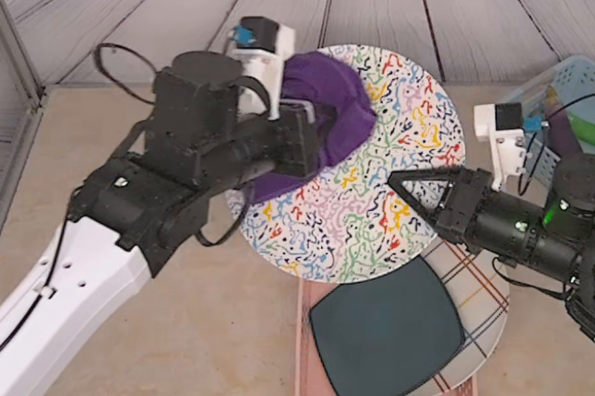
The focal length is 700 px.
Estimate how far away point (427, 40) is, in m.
1.197
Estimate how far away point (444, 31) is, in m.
1.192
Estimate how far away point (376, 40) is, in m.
1.197
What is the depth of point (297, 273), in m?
0.686
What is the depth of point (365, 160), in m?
0.713
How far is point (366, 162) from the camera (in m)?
0.712
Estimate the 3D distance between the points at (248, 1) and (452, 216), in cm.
64.1
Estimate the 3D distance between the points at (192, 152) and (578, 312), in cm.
33.9
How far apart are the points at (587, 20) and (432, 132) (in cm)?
60.4
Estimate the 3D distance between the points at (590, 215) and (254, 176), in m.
0.279
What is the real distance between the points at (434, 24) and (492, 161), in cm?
56.8
